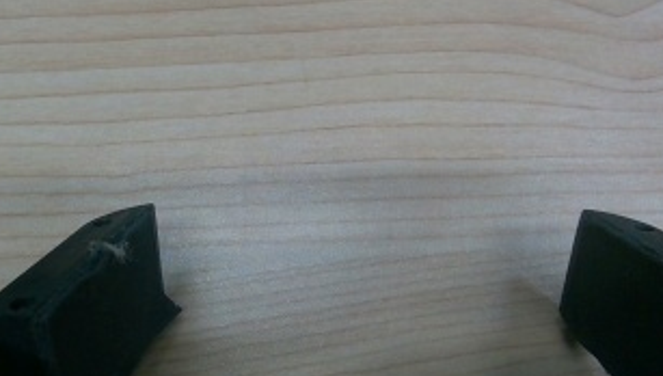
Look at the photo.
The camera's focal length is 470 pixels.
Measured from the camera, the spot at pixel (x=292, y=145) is 12cm away.
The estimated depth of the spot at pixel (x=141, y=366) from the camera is 10cm.
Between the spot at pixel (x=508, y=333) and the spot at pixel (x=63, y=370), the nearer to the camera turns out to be the spot at pixel (x=63, y=370).
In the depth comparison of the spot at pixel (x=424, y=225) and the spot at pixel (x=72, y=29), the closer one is the spot at pixel (x=424, y=225).
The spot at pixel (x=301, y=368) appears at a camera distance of 10cm.
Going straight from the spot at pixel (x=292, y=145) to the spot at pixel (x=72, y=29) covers 8cm.
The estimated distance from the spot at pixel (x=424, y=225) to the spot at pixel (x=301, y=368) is 4cm.
